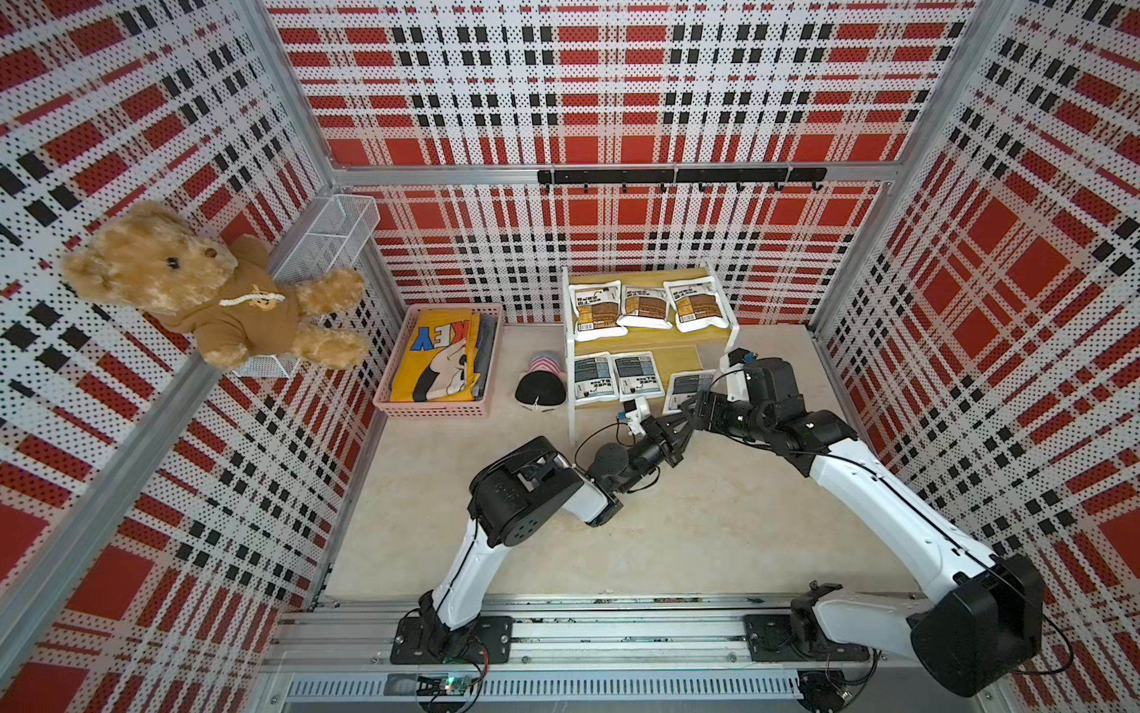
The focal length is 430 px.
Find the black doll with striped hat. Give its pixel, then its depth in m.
(541, 389), 0.999 m
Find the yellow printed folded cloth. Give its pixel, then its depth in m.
(438, 362), 1.063 m
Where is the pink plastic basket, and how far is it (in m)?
(440, 363), 1.063 m
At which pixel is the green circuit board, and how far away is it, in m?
(427, 684), 0.732 m
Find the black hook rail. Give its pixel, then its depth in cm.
(699, 176), 92.8 cm
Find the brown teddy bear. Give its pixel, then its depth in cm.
(144, 255), 48.8 cm
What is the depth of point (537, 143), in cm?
88.5
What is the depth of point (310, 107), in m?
0.825
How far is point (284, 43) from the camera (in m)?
0.748
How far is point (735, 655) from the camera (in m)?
0.739
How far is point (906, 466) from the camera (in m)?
0.937
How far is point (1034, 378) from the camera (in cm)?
66.3
